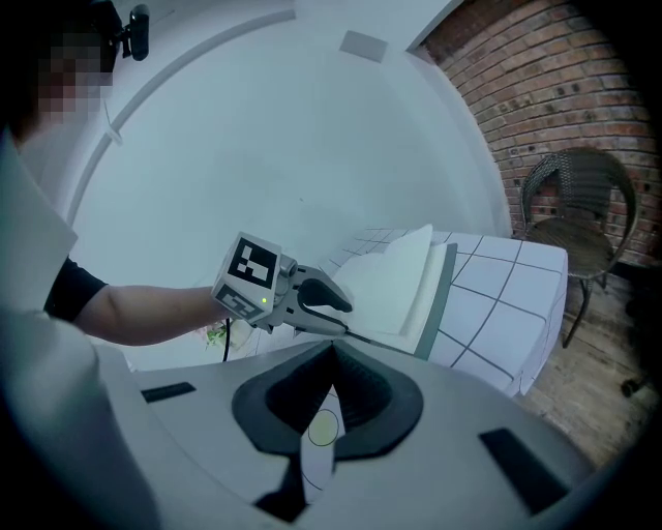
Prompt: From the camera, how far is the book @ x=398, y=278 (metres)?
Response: 0.269 m

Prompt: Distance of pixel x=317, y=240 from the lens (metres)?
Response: 0.634 m

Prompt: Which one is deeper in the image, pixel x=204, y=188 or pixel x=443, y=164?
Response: Pixel x=443, y=164

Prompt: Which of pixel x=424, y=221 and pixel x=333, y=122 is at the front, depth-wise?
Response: Pixel x=333, y=122

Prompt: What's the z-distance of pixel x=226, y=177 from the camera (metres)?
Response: 0.506 m

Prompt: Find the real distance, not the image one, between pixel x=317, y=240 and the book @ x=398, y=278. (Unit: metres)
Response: 0.428 m

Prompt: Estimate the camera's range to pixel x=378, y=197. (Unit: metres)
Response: 0.653 m

